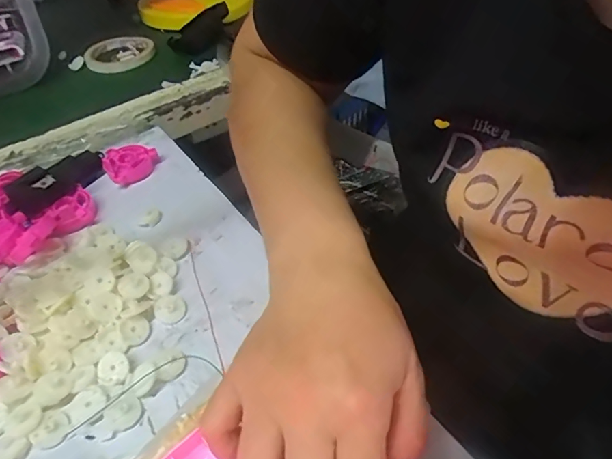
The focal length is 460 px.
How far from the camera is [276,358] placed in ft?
0.730

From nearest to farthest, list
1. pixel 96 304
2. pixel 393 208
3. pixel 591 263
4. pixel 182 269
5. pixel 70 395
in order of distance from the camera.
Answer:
1. pixel 591 263
2. pixel 70 395
3. pixel 96 304
4. pixel 182 269
5. pixel 393 208

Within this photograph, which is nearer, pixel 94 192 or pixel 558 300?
pixel 558 300

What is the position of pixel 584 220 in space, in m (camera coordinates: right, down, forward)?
(0.115, -0.004, 0.197)

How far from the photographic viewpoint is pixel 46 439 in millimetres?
290

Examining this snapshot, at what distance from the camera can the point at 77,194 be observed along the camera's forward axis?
44.3 centimetres

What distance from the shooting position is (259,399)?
0.710ft

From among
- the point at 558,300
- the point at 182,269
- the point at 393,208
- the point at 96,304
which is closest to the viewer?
the point at 558,300

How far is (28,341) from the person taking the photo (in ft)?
1.084

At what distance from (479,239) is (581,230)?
0.059m

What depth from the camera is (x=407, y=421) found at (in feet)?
0.715

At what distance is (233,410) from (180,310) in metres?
0.147

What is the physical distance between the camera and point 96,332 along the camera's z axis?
33.8 cm

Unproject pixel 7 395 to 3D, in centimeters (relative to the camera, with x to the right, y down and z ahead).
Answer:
(-20.0, 11.1, 30.4)

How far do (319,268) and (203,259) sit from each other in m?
0.179

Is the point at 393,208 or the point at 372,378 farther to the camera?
the point at 393,208

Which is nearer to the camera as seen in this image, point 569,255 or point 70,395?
point 569,255

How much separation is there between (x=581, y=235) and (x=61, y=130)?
0.519m

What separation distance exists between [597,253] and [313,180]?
0.168m

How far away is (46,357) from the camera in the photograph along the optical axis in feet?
1.048

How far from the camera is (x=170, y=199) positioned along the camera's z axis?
0.450 meters

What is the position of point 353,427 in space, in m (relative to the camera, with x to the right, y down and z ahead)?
(0.020, 0.084, 0.199)

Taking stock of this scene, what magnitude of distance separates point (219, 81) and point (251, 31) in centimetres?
21.7
